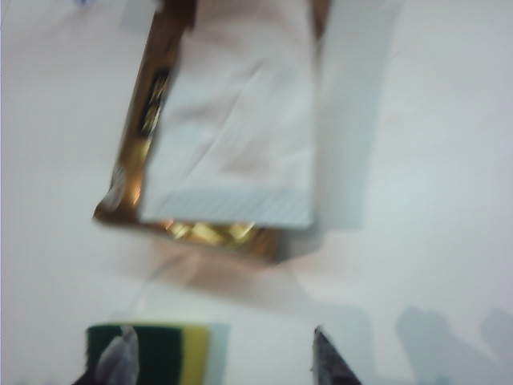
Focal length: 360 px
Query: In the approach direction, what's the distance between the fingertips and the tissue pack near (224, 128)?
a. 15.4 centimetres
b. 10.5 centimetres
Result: b
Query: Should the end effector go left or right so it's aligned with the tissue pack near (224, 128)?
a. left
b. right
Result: a
